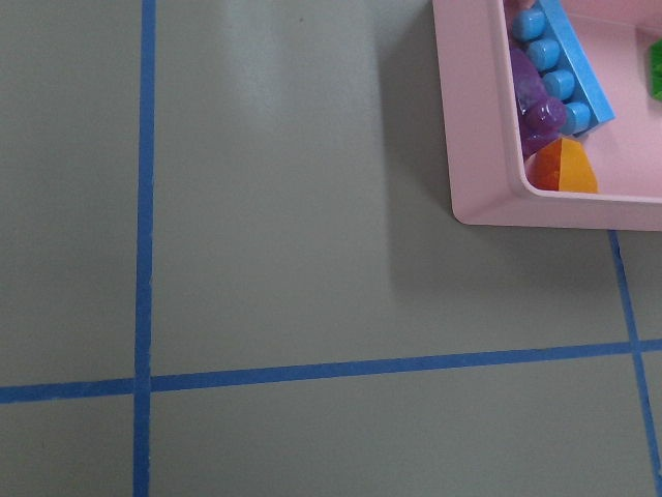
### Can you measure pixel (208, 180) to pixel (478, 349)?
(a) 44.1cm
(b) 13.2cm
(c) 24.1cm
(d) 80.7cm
(c)

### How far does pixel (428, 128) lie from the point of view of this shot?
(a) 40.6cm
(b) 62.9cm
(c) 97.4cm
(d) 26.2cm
(a)

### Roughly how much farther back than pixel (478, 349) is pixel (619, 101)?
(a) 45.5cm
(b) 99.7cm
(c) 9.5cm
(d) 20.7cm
(c)

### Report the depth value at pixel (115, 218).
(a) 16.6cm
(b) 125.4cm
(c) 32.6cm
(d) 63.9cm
(c)

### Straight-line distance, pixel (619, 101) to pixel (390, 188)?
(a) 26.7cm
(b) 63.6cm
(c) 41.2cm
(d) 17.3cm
(a)

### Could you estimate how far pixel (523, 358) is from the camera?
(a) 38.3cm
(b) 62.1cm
(a)

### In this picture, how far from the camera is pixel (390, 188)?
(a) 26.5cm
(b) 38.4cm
(b)

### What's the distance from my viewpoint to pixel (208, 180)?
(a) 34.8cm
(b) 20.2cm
(a)

